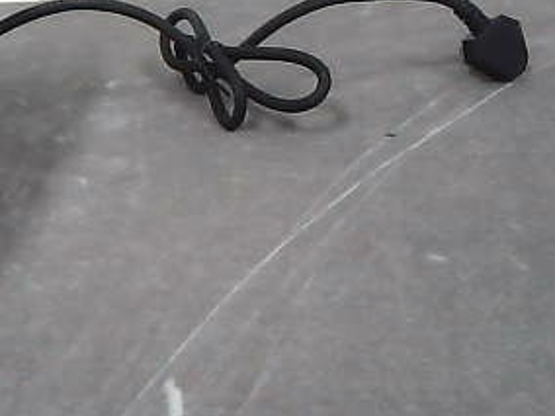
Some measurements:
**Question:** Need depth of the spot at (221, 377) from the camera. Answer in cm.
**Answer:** Looks like 31.9 cm.

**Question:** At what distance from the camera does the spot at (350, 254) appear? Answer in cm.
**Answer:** The depth is 38.9 cm.

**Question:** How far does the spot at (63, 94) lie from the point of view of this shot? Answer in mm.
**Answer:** 563 mm, roughly.

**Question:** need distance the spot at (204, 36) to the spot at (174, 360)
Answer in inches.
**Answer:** It's about 10.0 in.

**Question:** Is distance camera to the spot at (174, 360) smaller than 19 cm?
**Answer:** No.

